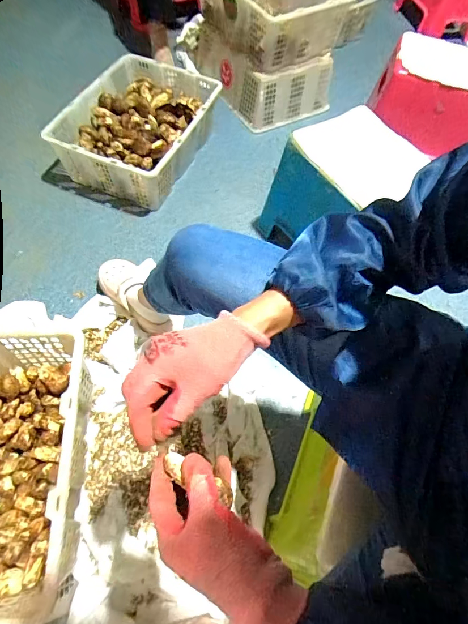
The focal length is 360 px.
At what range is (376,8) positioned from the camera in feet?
4.980

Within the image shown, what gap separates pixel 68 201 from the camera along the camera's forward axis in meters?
1.020

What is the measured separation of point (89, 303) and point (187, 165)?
21.27 inches

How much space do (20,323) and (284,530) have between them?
706mm

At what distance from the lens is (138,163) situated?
3.282 feet

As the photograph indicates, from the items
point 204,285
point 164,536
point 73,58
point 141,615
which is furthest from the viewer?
point 73,58

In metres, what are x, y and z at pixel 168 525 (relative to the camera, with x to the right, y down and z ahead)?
(-0.055, 0.178, 0.297)

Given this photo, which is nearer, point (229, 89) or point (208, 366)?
point (208, 366)

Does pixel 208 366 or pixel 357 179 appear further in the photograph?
pixel 357 179

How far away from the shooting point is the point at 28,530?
475 mm

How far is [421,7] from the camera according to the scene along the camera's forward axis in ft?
5.102

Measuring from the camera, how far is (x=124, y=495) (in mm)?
700

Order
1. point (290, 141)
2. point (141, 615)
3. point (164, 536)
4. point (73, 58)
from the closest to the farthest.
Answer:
point (164, 536) < point (141, 615) < point (290, 141) < point (73, 58)

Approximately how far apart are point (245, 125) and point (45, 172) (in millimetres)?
679

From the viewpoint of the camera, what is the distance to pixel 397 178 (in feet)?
3.651

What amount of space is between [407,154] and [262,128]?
48.3cm

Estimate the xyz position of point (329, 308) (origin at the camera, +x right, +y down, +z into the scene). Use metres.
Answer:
(0.089, -0.003, 0.332)

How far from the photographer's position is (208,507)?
0.279 metres

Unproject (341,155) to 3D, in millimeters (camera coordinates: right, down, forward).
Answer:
(293, -427, 973)

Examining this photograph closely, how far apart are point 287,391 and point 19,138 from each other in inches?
43.12

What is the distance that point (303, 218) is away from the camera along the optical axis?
3.015 feet

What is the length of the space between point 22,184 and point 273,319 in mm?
1063

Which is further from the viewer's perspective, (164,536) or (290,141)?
(290,141)
